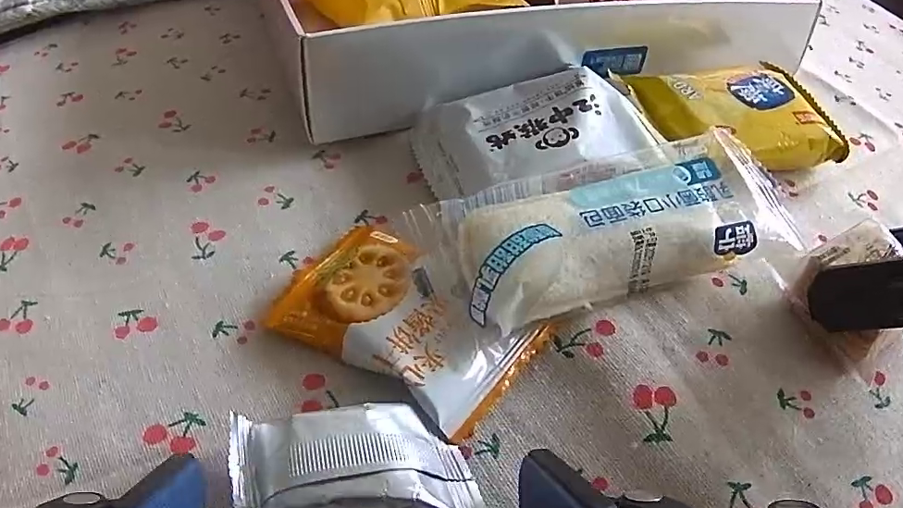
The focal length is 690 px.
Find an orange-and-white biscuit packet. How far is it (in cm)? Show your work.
Position in the image: (369, 303)
Edges: (310, 265), (507, 388)
Apparent size = sqrt((507 - 310)^2 + (388 - 265)^2) = 232 px
Real size: about 6.8 cm
Distance from the camera = focal length * real size / apparent size = 690 * 6.8 / 232 = 20.2 cm
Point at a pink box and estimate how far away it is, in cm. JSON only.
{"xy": [353, 78], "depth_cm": 23.6}
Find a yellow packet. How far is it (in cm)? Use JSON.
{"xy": [765, 107], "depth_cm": 22.6}
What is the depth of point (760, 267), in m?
0.203
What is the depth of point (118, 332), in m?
0.208
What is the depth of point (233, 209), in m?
0.243
